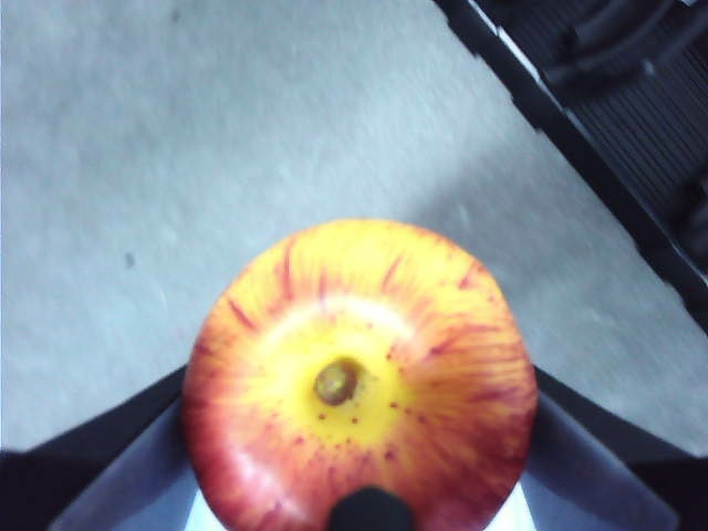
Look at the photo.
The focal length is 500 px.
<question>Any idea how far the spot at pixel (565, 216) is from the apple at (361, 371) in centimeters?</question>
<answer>22</answer>
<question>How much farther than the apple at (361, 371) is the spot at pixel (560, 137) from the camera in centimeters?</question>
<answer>18</answer>
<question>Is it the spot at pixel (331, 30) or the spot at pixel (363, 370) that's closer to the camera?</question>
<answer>spot at pixel (363, 370)</answer>
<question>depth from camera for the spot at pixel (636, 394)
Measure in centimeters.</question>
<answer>27</answer>
